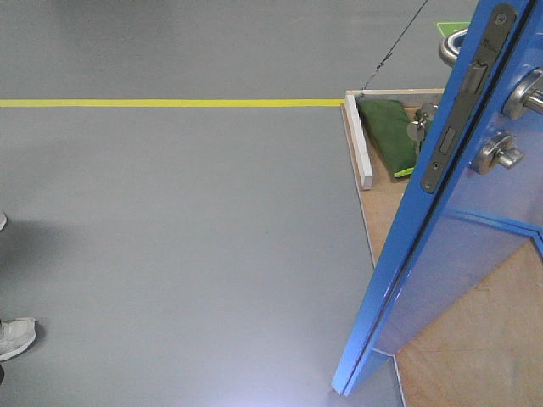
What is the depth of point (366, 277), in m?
1.441
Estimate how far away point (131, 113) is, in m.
1.973
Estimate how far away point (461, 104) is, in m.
0.411
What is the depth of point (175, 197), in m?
1.677
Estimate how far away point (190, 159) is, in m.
1.795
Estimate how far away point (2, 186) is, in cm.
170.6
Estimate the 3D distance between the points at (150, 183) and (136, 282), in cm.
44.9
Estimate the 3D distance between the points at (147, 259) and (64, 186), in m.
0.570
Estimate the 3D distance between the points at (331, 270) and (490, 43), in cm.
115.7
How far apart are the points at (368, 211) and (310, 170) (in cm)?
32.0
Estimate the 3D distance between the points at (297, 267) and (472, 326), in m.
0.580
